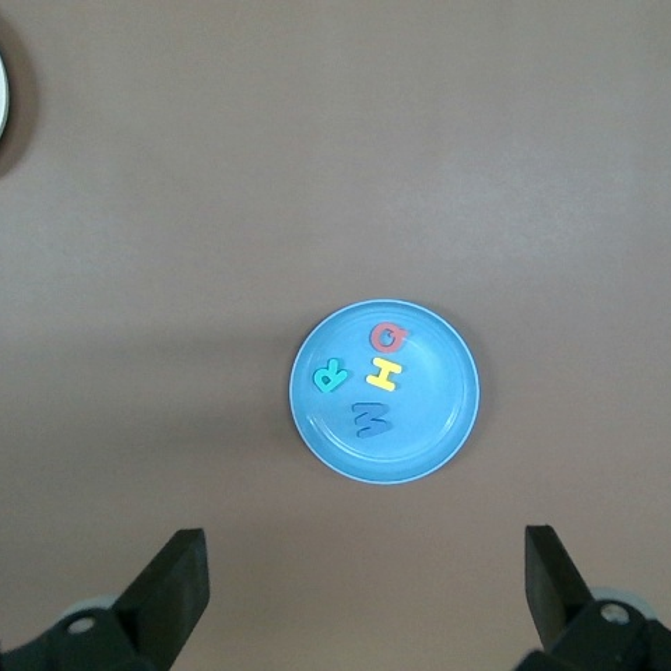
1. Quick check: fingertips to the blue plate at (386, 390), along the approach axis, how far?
41.6 cm.
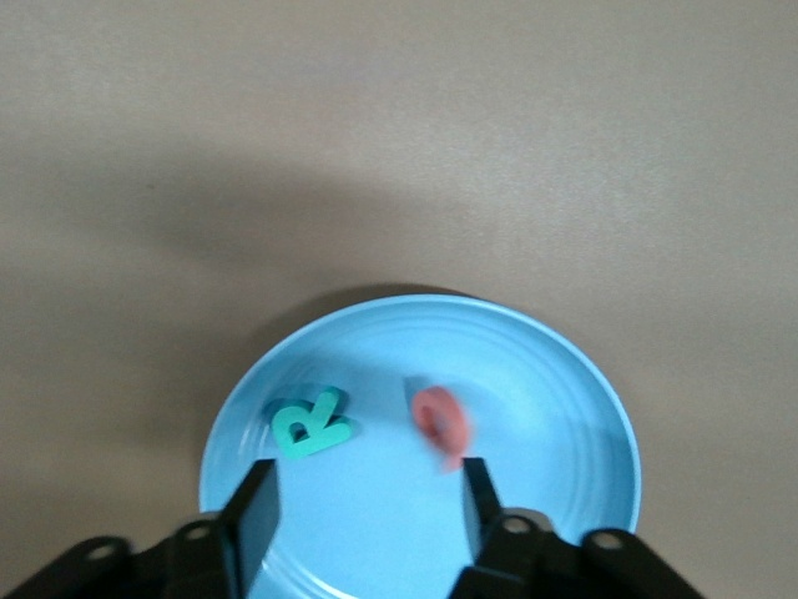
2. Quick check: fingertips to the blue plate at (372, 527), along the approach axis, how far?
6.6 cm.
